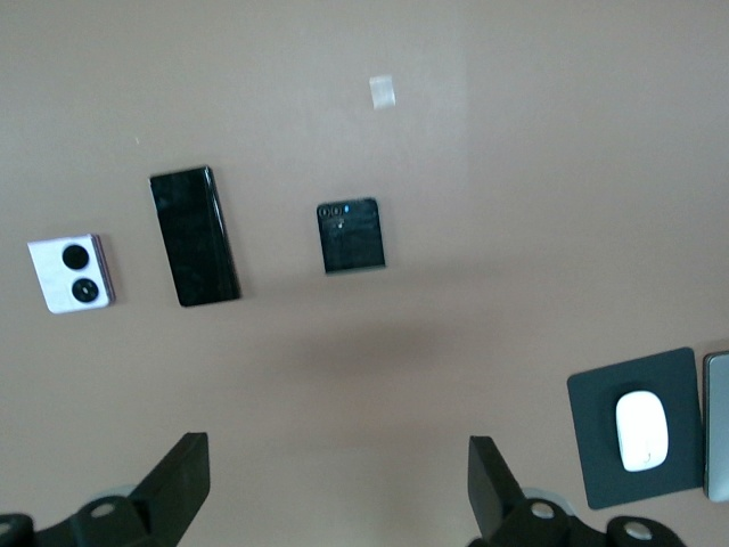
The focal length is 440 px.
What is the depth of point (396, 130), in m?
0.490
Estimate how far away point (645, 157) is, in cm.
49.8
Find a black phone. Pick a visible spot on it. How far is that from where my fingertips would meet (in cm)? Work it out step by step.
Where the fingertips would meet: pixel (340, 445), depth ≈ 16.4 cm
Black phone: pixel (350, 233), depth ≈ 50.7 cm
Forward = object depth - fingertip depth = 50.7 - 16.4 = 34.3 cm
Right of the fingertips ≈ -1.0 cm
Down from the fingertips ≈ -11.4 cm
Total distance = √(forward² + right² + down²) = √(34.3² + (-1.0)² + (-11.4)²) = 36.2 cm
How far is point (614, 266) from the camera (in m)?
0.526
